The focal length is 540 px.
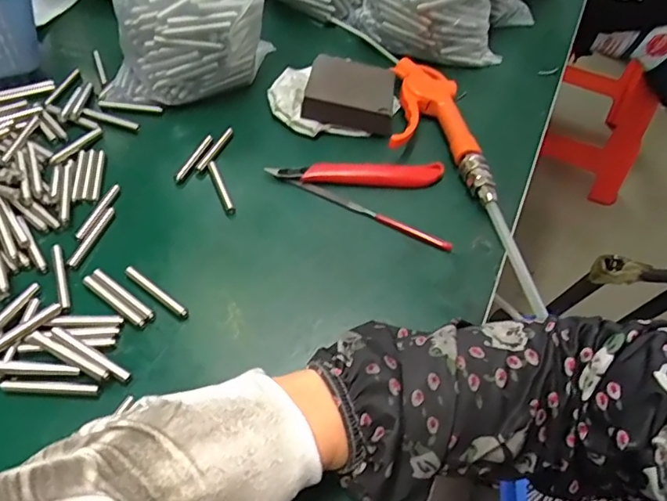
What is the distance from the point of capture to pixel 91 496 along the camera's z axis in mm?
205

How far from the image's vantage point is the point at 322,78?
19.25 inches

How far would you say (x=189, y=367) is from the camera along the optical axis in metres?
0.356

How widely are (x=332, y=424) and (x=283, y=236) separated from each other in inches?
7.91

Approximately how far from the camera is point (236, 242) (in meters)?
0.417

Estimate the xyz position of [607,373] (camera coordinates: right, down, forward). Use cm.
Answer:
(14.2, 6.4, 27.9)

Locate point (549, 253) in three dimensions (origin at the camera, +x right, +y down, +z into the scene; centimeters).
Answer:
(68.4, 0.9, 169.5)

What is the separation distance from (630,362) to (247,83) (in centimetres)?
42.8

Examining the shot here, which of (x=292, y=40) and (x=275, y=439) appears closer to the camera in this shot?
(x=275, y=439)

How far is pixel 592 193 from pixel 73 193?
1757 mm

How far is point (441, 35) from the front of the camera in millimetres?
564

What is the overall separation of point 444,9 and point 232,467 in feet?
1.572

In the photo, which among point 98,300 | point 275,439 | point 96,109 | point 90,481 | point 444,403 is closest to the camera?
point 90,481

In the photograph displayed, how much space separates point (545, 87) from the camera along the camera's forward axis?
59.2 centimetres

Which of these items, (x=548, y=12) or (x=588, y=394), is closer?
(x=588, y=394)

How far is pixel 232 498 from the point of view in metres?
0.230

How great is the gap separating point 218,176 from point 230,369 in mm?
172

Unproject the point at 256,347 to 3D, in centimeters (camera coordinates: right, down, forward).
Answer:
(-5.3, 6.6, 36.6)

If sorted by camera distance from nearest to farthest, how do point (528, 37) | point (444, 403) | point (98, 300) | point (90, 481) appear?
point (90, 481) < point (444, 403) < point (98, 300) < point (528, 37)

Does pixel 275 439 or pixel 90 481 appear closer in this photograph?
pixel 90 481

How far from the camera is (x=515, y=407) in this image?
0.933 feet

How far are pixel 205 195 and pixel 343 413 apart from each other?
9.95 inches

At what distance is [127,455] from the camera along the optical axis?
8.72 inches
